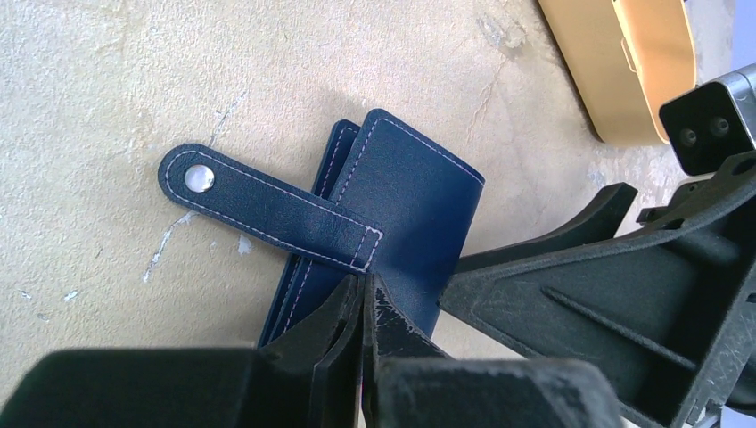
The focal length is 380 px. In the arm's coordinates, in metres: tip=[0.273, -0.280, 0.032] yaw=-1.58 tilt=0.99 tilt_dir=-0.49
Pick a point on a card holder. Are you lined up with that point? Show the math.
Card holder: at (419, 205)
Where the gripper would land if lowered straight down: (333, 274)
Error right in the picture ≈ 0.026 m
Error up in the picture ≈ 0.030 m
Picture right, in the arm's axes = (cos(yaw), sin(yaw)) = (cos(-1.58), sin(-1.58)) = (-0.009, -1.000)
Picture up, in the arm's axes = (-sin(yaw), cos(yaw)) = (1.000, -0.009)
Move = error right × picture right + error up × picture up = 0.026 × (-0.009, -1.000) + 0.030 × (1.000, -0.009) = (0.030, -0.026) m
Target = tip + move = (0.273, -0.280) + (0.030, -0.026) = (0.303, -0.306) m
Distance to move = √(0.030² + (-0.026)²) = 0.040 m
Lined up (within 0.02 m)? 0.040 ≥ 0.02, so no
